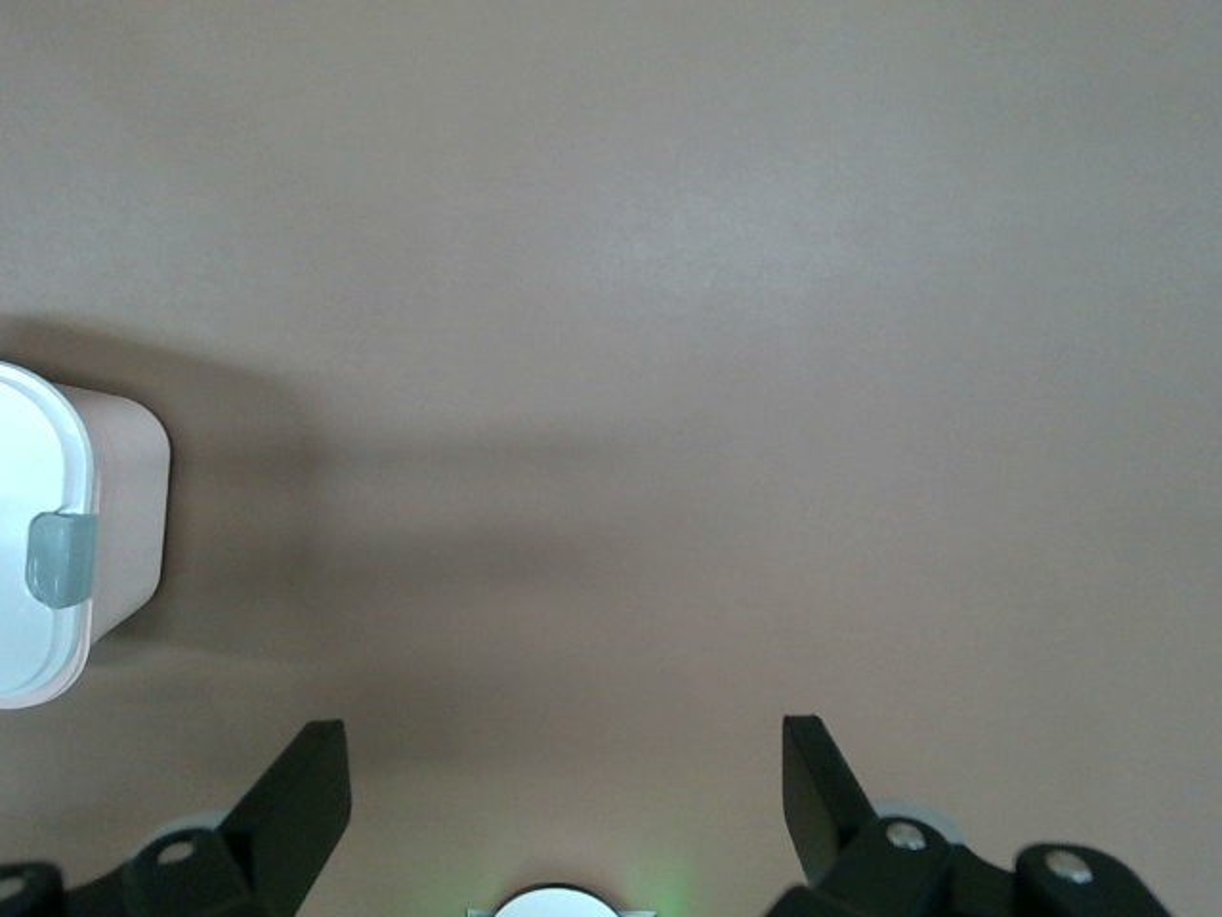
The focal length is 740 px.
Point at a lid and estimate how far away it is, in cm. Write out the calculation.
Pixel: (48, 524)
Edges: (47, 384), (47, 698)
Size in the image = 698 - 384 = 314 px
Real size ≈ 22.8 cm
Distance from the camera = focal length * real size / size in the image = 740 * 22.8 / 314 = 53.7 cm
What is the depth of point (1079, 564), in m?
0.648
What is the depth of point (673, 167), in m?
0.591
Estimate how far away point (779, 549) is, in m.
0.650
